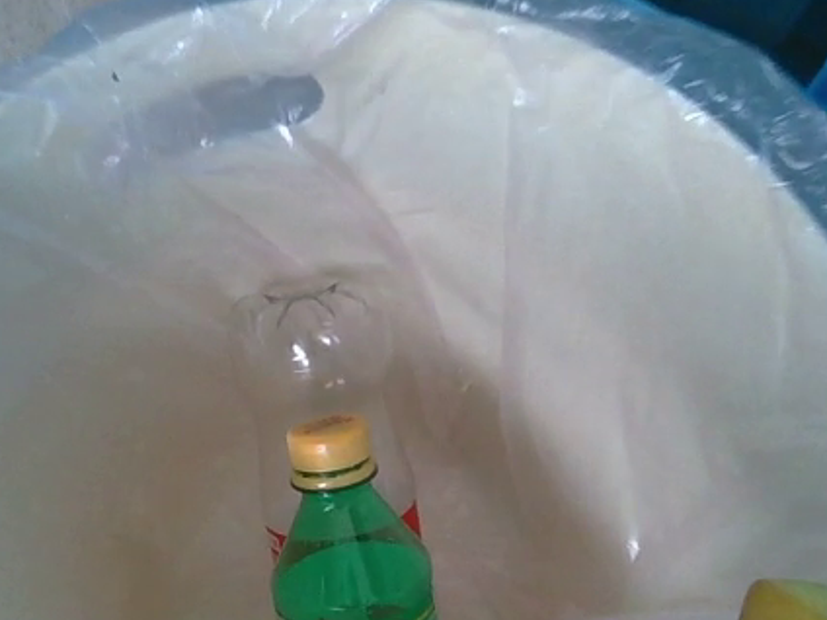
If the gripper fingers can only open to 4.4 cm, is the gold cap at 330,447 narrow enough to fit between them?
yes
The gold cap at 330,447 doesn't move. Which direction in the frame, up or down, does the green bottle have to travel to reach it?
up
